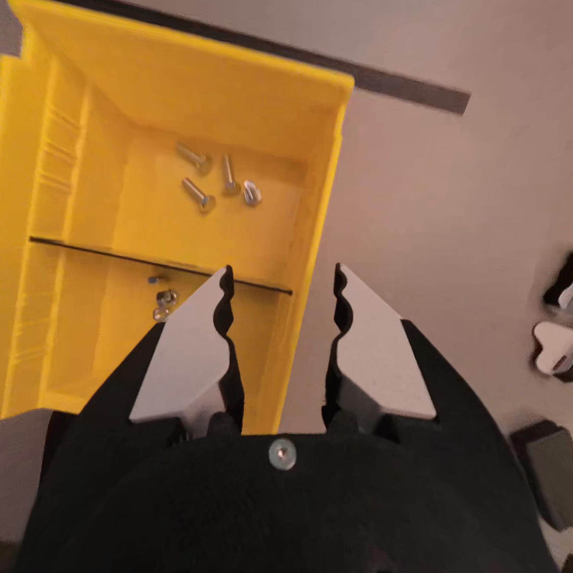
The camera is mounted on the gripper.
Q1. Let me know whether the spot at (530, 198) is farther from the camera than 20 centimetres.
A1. yes

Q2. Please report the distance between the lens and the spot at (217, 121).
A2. about 21.3 centimetres

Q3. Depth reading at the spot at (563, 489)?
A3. about 29.6 centimetres

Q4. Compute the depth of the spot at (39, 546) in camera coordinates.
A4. about 4.2 centimetres

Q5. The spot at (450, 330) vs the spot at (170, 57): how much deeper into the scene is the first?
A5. about 11.3 centimetres

